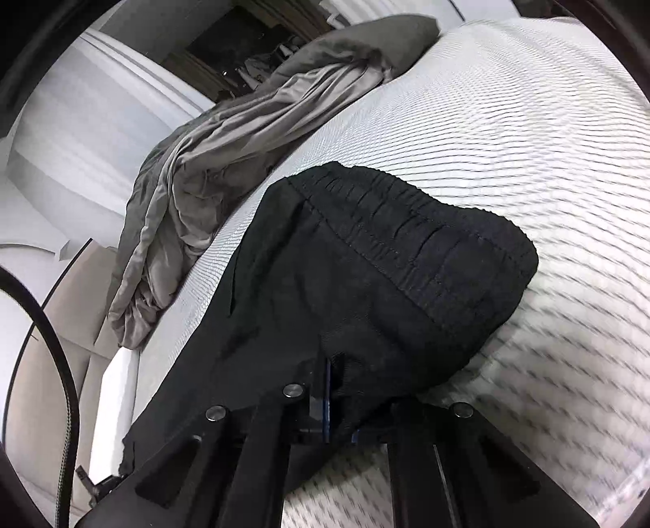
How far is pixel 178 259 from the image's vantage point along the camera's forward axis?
2.193 ft

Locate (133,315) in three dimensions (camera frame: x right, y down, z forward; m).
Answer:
(-0.701, 0.148, 0.670)

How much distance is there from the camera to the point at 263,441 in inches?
2.22

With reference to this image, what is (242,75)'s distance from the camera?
7.807 feet

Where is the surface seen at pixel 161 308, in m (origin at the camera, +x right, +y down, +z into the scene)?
(-0.581, 0.119, 0.708)

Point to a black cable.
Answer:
[61,365]

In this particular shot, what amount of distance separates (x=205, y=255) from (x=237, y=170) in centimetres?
26.0

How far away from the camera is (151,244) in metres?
0.59

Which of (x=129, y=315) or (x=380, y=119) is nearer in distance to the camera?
(x=380, y=119)

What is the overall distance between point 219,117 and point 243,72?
10.092 ft

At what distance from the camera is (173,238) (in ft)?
2.06

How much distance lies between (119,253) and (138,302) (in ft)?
0.59

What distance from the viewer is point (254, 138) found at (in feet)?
1.74

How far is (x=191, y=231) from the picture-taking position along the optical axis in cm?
64.3

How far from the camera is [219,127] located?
487 millimetres

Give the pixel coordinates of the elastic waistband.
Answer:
[426, 239]

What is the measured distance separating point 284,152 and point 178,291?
0.54 metres

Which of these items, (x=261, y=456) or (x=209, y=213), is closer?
(x=261, y=456)
